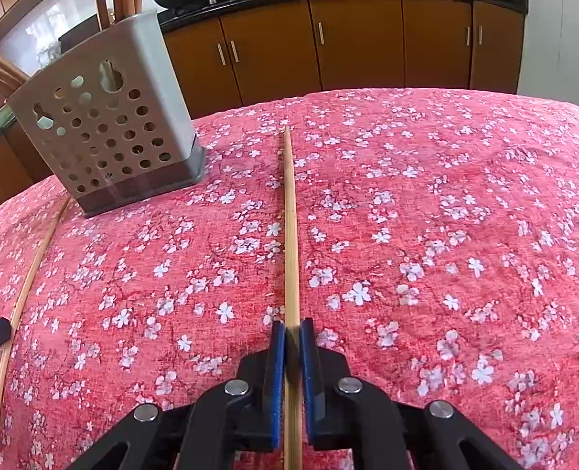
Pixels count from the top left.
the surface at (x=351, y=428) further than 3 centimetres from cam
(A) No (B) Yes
B
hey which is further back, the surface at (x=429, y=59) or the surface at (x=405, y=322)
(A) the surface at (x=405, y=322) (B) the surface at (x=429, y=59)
B
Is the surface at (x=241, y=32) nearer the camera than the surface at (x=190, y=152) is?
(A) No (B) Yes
A
